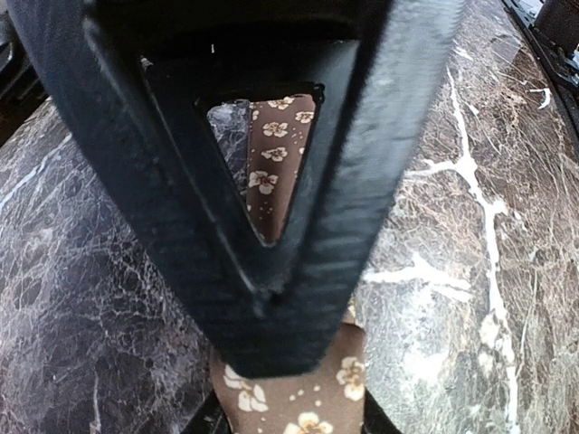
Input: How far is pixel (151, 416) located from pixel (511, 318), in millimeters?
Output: About 152 mm.
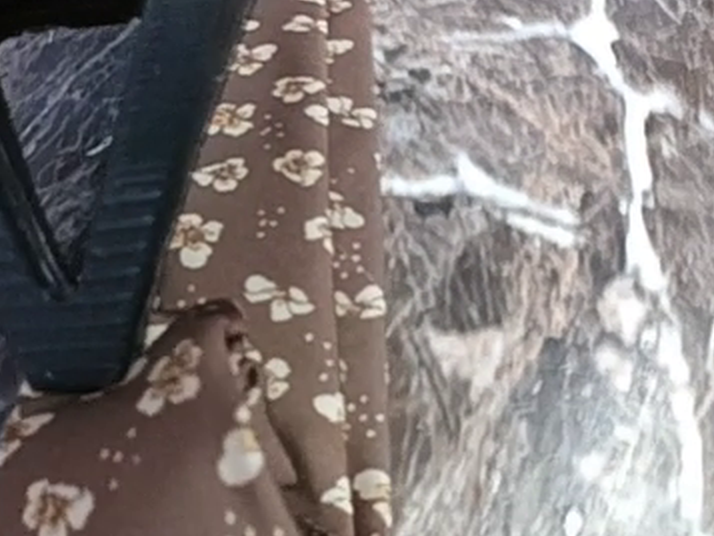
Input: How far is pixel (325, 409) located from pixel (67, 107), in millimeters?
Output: About 108 mm.
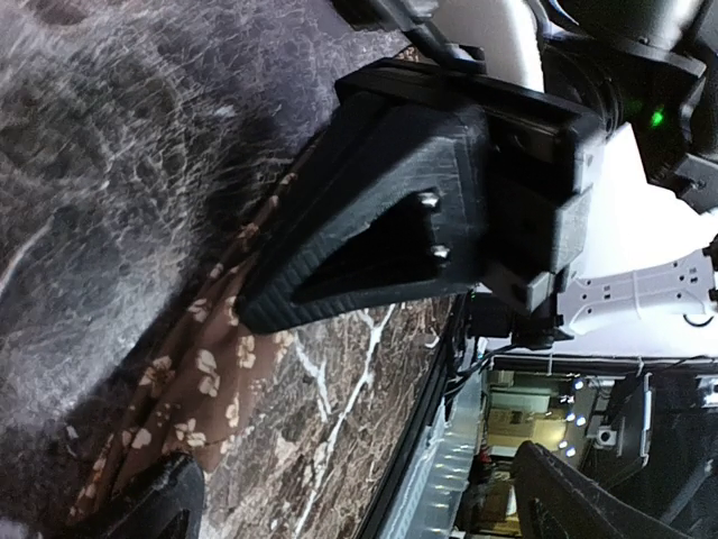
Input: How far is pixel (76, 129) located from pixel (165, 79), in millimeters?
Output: About 32 mm.
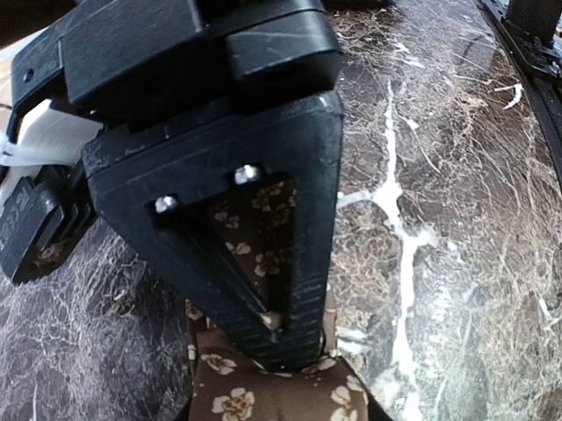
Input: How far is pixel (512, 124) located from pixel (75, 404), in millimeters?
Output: About 293 mm.
